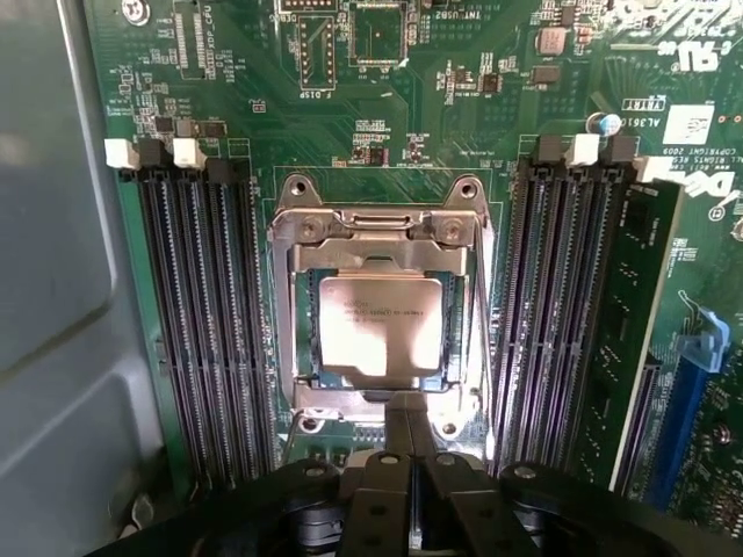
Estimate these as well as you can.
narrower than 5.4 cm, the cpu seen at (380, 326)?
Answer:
yes
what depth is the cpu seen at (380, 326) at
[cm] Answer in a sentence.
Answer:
The camera sees the cpu seen at (380, 326) at a depth of 16.0 cm.
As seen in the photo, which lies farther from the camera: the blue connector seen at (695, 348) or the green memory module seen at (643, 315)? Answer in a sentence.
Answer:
Given the blue connector seen at (695, 348) and the green memory module seen at (643, 315), the farther one from the lens is the blue connector.
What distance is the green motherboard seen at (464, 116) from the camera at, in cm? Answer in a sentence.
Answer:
The green motherboard seen at (464, 116) appears at a camera distance of 14.3 cm.
